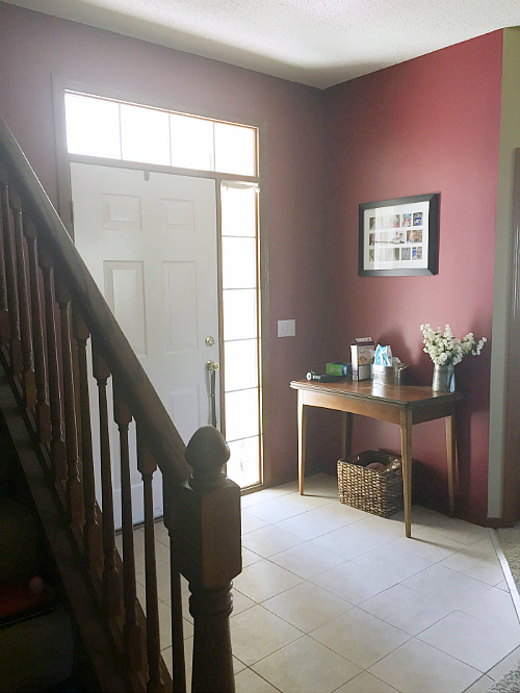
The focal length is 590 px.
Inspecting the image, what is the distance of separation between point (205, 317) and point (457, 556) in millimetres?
1975

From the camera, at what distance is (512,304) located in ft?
10.7

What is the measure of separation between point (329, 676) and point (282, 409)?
7.08 ft

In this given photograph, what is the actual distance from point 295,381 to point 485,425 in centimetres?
122

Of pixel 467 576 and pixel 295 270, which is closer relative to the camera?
pixel 467 576

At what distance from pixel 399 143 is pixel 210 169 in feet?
4.00

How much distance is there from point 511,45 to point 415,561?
2.77 metres

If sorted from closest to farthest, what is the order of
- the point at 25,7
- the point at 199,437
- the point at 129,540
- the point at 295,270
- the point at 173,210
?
the point at 199,437
the point at 129,540
the point at 25,7
the point at 173,210
the point at 295,270

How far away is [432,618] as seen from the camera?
2.52m

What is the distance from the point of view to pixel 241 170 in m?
3.85

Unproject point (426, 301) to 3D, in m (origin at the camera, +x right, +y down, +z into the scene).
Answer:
(1.05, -0.28, 3.67)

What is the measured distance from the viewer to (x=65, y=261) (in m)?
1.50

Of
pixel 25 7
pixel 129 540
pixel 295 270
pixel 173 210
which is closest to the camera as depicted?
pixel 129 540

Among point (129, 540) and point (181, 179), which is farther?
point (181, 179)

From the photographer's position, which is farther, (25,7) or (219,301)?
(219,301)

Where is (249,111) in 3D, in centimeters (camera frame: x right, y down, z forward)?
(-7, -151, 377)

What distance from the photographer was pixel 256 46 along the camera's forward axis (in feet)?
11.1

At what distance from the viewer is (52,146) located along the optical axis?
9.80ft

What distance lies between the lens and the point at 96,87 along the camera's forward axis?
10.2 ft

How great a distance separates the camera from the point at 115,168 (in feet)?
10.6

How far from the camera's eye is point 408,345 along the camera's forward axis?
3816 mm

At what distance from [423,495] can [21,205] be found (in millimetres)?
2988

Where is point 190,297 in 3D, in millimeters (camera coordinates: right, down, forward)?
(-425, -304, 3604)
